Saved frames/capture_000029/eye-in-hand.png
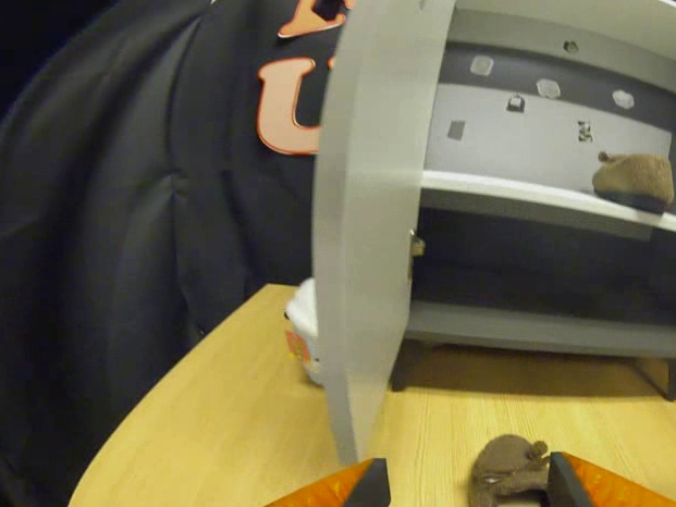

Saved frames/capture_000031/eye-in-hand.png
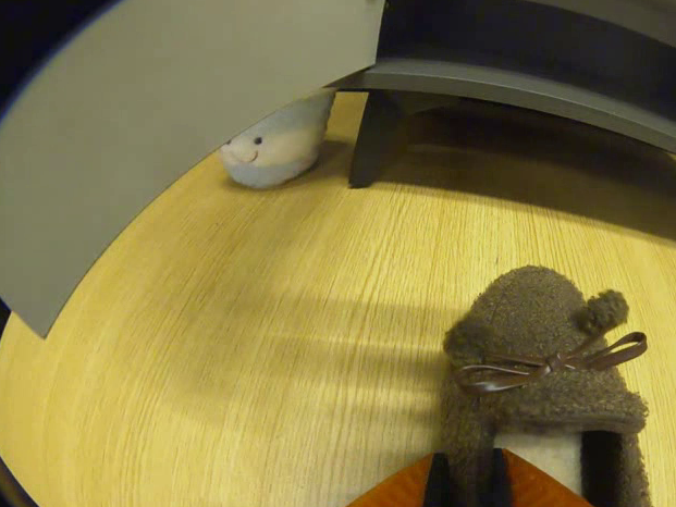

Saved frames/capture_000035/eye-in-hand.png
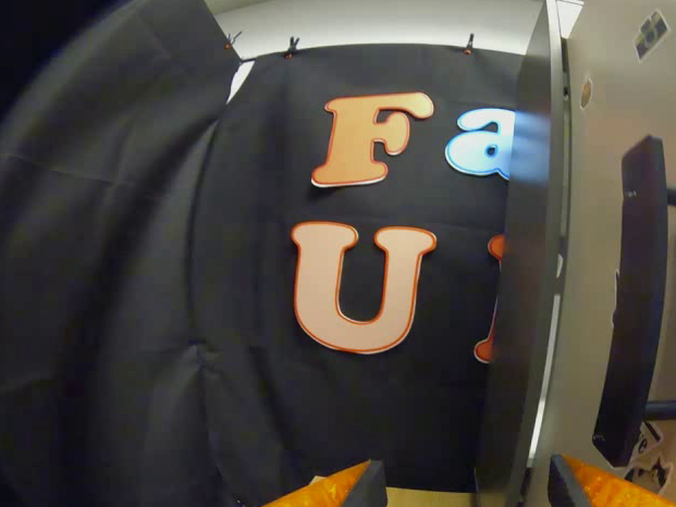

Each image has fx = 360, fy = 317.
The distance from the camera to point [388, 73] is 0.974 m.
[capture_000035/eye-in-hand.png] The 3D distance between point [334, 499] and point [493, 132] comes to 0.916 m.
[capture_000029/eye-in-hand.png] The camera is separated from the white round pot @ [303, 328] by 0.494 m.
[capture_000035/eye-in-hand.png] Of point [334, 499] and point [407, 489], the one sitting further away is point [407, 489].
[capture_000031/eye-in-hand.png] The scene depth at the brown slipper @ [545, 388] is 0.117 m.
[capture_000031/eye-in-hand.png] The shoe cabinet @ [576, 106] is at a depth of 0.193 m.
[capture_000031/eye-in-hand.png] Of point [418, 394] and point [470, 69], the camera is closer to point [418, 394].
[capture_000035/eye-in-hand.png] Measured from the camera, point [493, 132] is 0.788 m away.
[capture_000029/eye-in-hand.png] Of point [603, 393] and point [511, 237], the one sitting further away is point [511, 237].
